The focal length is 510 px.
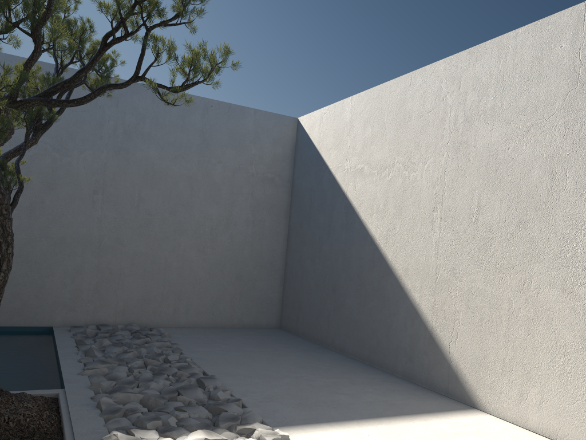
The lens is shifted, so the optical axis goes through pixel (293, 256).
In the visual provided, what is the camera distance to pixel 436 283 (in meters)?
4.16

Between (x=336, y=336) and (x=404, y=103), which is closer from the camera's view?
(x=404, y=103)

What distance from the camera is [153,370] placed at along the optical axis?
3968 mm

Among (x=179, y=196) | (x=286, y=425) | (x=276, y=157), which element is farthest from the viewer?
(x=276, y=157)

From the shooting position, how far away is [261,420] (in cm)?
306

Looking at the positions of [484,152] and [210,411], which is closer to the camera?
[210,411]

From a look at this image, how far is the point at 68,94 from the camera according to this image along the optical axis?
126 inches

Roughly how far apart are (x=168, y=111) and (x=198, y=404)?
378cm

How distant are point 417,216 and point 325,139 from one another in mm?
1946

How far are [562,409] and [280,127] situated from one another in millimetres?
4638

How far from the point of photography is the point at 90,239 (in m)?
5.54

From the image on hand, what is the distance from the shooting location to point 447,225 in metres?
4.09

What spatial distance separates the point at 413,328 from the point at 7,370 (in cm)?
325

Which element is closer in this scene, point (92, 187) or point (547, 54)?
point (547, 54)

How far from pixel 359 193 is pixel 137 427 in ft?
10.9

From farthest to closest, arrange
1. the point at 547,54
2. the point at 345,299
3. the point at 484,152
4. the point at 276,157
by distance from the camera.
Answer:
the point at 276,157 → the point at 345,299 → the point at 484,152 → the point at 547,54

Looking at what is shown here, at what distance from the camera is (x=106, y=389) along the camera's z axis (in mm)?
3381

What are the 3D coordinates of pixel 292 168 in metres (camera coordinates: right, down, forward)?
(-0.01, -1.16, 6.61)

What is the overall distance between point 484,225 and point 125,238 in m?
3.84

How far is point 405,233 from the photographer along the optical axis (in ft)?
14.9

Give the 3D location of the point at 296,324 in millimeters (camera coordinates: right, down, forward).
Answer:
(39, 837, 6253)

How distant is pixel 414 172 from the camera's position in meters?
4.50

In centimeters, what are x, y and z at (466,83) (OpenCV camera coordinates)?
(138, -138, 402)
